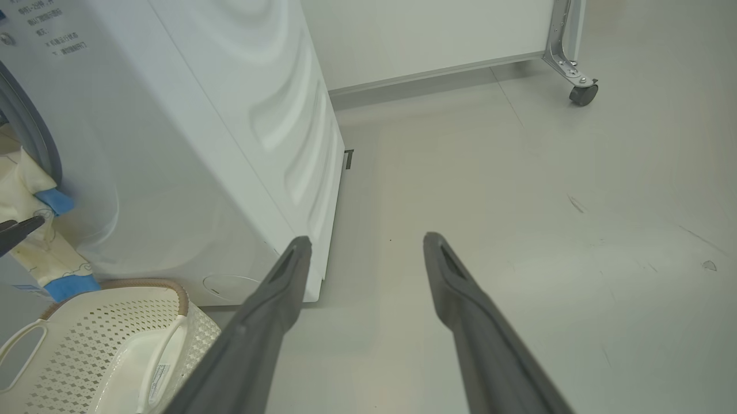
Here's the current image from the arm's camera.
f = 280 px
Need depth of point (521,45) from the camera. approximately 28.0 in
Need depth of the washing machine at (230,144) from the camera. approximately 11.0 in
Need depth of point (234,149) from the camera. approximately 11.2 in
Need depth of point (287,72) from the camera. approximately 16.5 in
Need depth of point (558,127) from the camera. approximately 25.2 in
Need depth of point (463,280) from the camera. approximately 3.3 in
